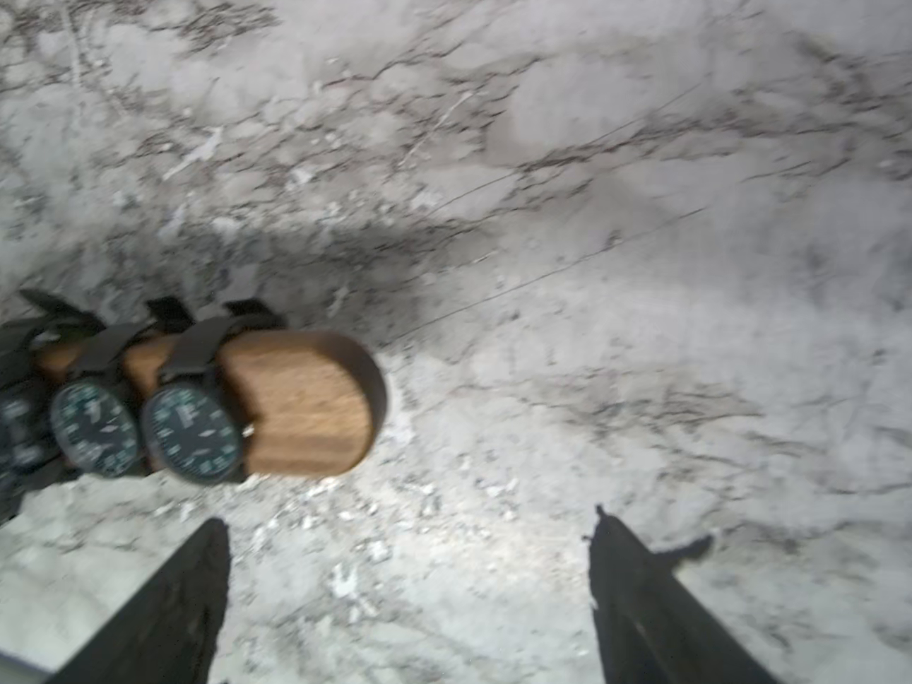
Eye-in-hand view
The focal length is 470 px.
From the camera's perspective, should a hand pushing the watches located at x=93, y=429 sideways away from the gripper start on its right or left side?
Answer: Right.
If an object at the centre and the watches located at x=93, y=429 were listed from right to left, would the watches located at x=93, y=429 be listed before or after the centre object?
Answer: After.
